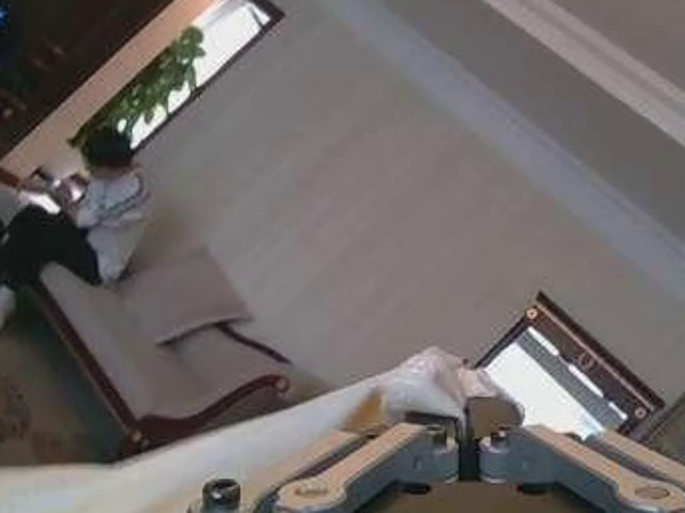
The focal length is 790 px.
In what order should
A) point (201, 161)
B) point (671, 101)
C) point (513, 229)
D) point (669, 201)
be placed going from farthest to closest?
point (201, 161) → point (513, 229) → point (669, 201) → point (671, 101)

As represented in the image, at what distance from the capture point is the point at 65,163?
5.406m

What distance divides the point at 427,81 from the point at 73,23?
7.453 feet

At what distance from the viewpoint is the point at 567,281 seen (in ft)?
11.961

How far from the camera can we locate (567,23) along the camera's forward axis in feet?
9.575

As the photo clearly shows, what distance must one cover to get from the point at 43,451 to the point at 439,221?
6.730 feet

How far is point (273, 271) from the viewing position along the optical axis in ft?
13.719

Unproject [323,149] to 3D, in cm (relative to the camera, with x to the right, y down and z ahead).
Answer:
(-9.7, -59.1, 434.0)

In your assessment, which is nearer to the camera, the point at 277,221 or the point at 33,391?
the point at 33,391

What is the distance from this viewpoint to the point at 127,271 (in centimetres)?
421.8

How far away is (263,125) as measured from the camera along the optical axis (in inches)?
178.12

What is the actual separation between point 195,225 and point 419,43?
1608mm

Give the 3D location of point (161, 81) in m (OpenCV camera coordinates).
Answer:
(-1.099, -1.076, 4.899)

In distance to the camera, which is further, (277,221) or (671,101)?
(277,221)

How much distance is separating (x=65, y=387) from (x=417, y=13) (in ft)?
8.142

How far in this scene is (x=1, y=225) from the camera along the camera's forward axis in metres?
3.803

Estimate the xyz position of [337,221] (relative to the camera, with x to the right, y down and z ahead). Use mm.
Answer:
(-18, -185, 4155)

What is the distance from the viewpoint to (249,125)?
455.7 cm

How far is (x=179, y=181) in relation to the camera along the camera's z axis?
4.585m

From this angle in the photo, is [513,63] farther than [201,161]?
No

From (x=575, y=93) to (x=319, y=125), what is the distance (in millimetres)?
1685

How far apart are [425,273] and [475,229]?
333 mm

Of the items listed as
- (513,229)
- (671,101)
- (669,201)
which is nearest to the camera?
(671,101)
